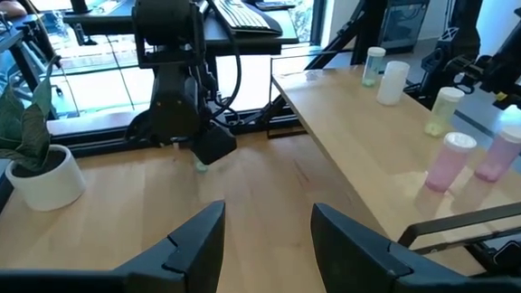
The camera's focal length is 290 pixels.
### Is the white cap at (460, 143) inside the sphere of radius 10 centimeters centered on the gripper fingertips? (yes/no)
no

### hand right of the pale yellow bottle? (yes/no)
no

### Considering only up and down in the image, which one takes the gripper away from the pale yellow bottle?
down

